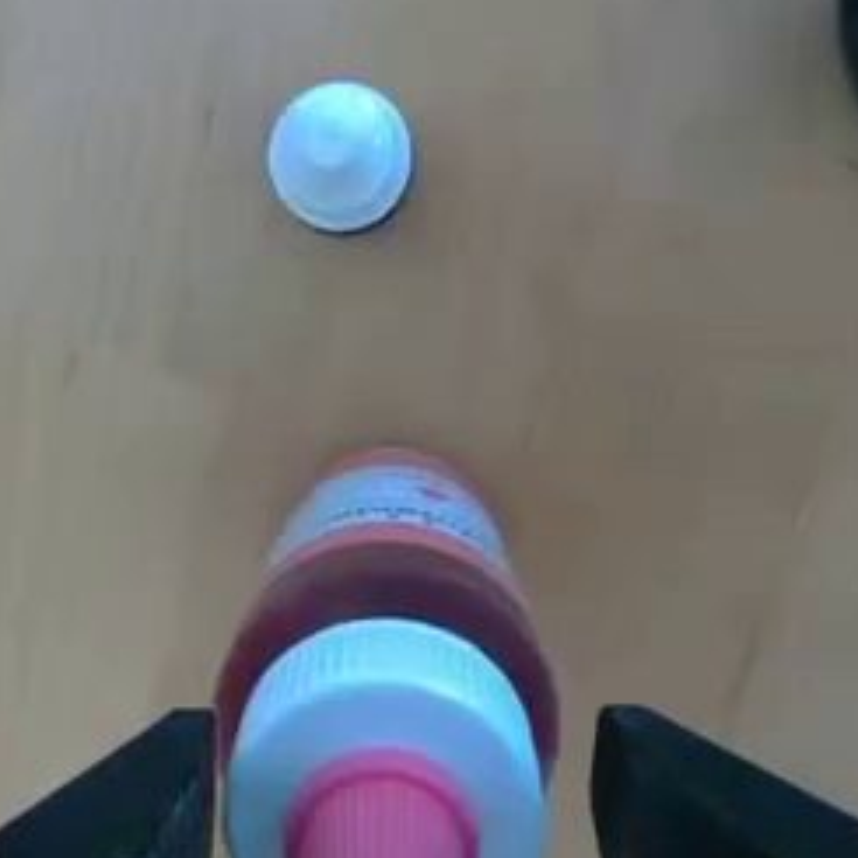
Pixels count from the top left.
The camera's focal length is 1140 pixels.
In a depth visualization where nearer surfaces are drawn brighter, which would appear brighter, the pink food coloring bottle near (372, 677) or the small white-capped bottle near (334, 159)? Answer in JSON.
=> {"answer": "the pink food coloring bottle"}
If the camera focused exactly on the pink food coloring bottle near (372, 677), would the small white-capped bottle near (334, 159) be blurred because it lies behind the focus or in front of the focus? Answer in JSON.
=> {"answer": "behind the focus"}
